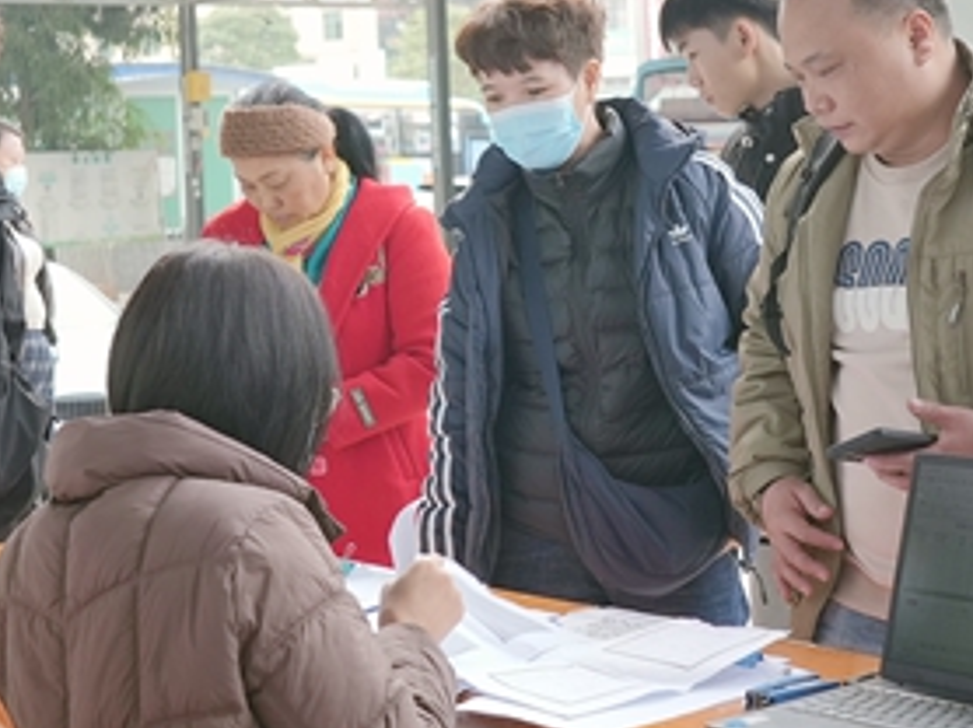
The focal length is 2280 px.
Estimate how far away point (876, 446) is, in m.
2.325
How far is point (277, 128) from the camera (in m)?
3.458
